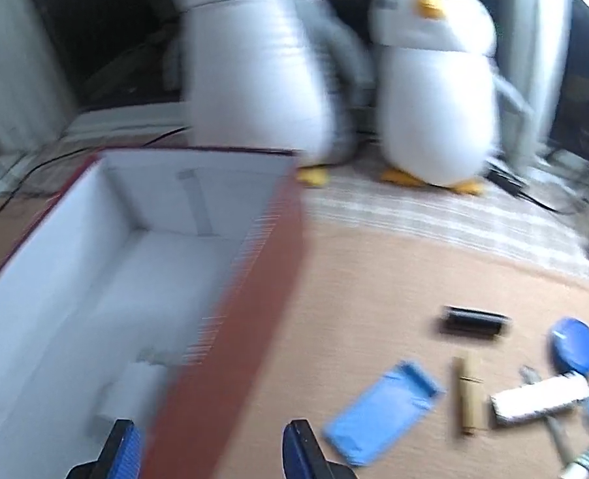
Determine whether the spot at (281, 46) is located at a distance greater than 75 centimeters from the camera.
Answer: no
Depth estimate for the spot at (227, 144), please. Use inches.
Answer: 16.0 inches.
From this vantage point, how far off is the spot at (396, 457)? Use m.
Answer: 0.228 meters.
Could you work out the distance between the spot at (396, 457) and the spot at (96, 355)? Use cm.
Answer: Somewhere around 24.5 centimeters.
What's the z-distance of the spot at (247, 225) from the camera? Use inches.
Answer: The spot at (247, 225) sits about 13.9 inches away.
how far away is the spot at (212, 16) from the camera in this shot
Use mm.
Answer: 338 millimeters or so.
